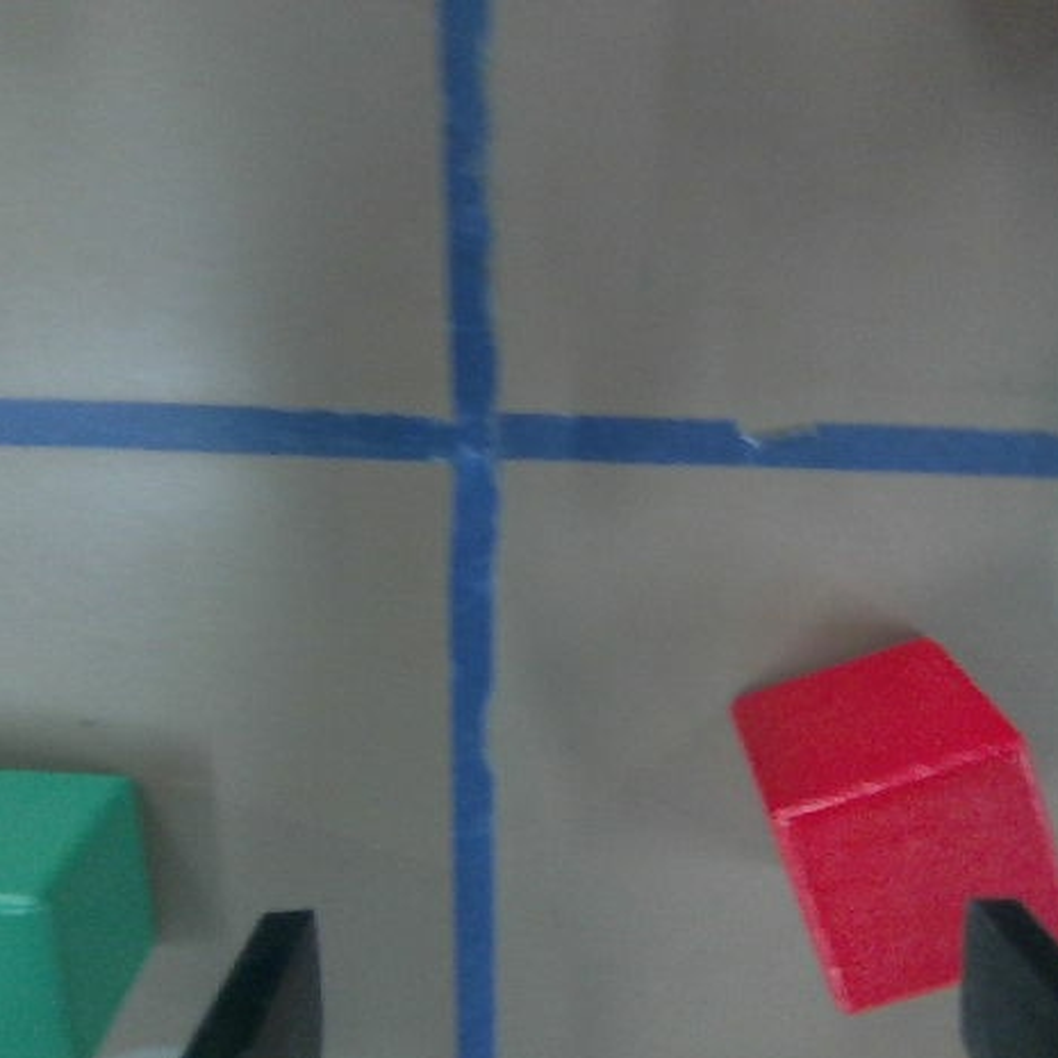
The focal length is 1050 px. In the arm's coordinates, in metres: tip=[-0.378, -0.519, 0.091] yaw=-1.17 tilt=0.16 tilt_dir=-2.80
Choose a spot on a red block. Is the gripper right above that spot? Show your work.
Red block: pixel (895, 779)
Spot straight below the gripper: (609, 703)
Offset right in the image ≈ 0.051 m
Offset up in the image ≈ 0.005 m, after correcting for the viewing angle (in raw pixels, the point is below the landing spot)
Image right, in the arm's axes = (cos(yaw), sin(yaw)) = (cos(-1.17), sin(-1.17)) = (0.390, -0.921)
Image up, in the arm's axes = (-sin(yaw), cos(yaw)) = (0.921, 0.390)
Move = offset right · image right + offset up · image up = 0.051 · (0.390, -0.921) + 0.005 · (0.921, 0.390) = (0.024, -0.045) m
New position = tip + move = (-0.378, -0.519) + (0.024, -0.045) = (-0.354, -0.564) m
Distance to move = √(0.024² + (-0.045)²) = 0.051 m
Lined up (within 0.02 m)? 0.051 ≥ 0.02, so no
